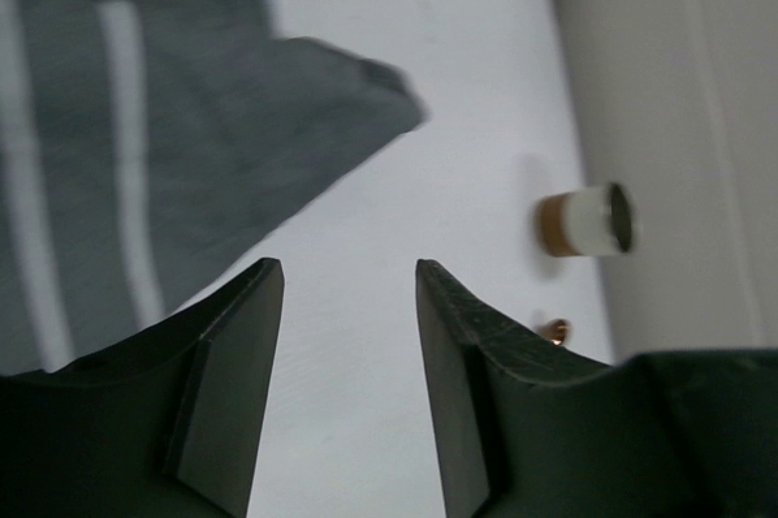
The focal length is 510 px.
Input: Relative to where the hand is now, is the grey cloth located at column 77, row 234 left or right?
Output: Aligning the TCP with the grey cloth located at column 77, row 234 requires a shift to the left.
Input: Still short of the grey cloth located at column 77, row 234 after the jaws advance 9cm straight ahead? (yes/no)
Output: No.
